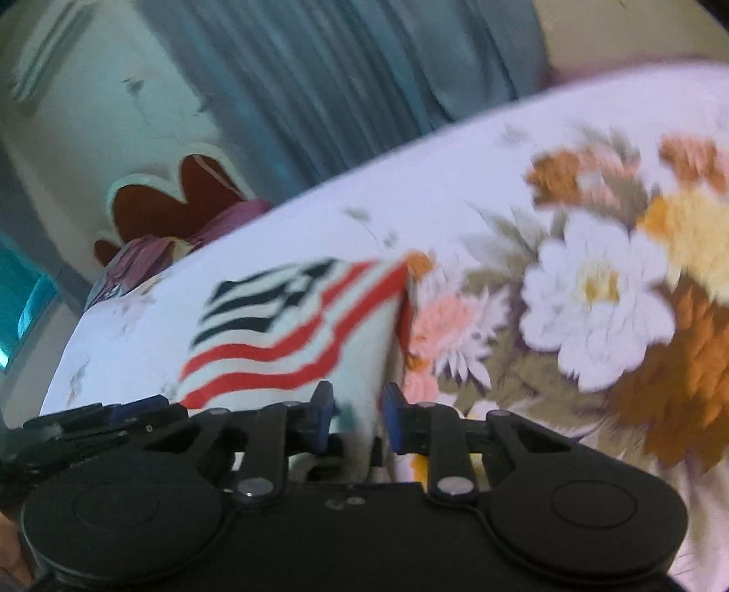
<question>distance from camera to the pale floral sheet near 592,283? Answer in a sentence.</question>
<answer>The camera is 7.8 inches from the pale floral sheet near 592,283.</answer>
<question>Looking at this photo, would you say the spot at 167,176 is nearer to the camera than the spot at 211,90?</question>
<answer>No.</answer>
<question>How much further from the lens than the spot at 606,108 is the spot at 436,86? Tell me briefly.</question>
<answer>32.6 inches farther.</answer>
